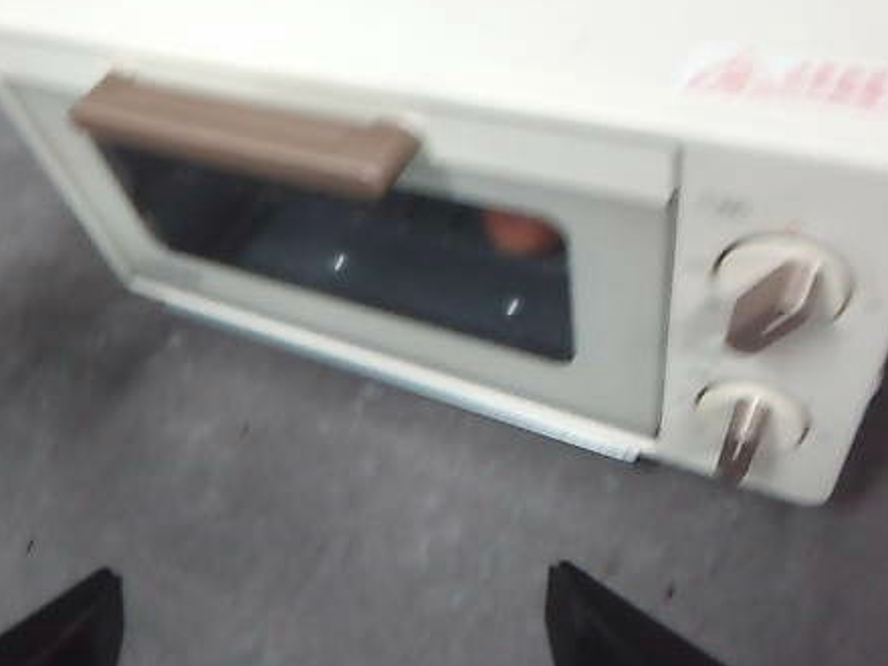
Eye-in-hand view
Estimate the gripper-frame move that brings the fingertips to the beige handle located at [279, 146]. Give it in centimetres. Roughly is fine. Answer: 2 centimetres to the left, 3 centimetres up and 20 centimetres forward.
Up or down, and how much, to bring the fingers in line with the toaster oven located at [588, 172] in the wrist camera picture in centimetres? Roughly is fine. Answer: About 3 centimetres up.
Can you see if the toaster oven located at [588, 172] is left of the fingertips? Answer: nope
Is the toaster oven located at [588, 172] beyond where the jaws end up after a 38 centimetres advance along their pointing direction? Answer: nope
